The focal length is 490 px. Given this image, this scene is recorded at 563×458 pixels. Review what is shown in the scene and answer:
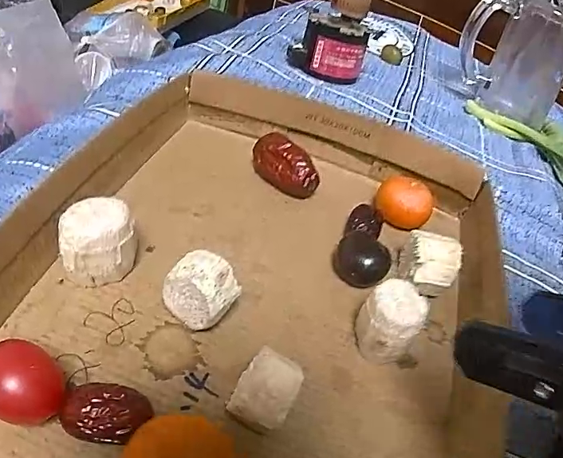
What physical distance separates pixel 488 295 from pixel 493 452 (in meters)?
0.090

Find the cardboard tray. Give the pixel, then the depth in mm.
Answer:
(34, 203), 194 mm

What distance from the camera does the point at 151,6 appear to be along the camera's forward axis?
3.585 feet

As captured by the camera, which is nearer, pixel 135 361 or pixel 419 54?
pixel 135 361

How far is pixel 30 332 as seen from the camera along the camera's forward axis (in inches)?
7.02

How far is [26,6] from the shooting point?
64.5 cm

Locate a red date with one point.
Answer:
[106,412]

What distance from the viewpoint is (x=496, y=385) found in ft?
0.432

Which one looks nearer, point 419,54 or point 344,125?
point 344,125

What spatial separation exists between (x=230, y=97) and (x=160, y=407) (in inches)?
8.32

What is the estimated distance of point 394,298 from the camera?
0.194m

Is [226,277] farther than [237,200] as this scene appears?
No

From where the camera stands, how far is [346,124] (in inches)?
11.99

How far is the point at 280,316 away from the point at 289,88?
0.241 meters

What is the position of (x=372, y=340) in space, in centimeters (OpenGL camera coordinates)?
(3.8, -4.5, -19.8)

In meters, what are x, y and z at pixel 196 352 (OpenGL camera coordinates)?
(-0.033, -0.048, -0.187)

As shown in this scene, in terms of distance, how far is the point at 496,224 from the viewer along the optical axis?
0.831 ft

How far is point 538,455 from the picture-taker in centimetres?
19.1

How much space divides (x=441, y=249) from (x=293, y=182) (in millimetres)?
89
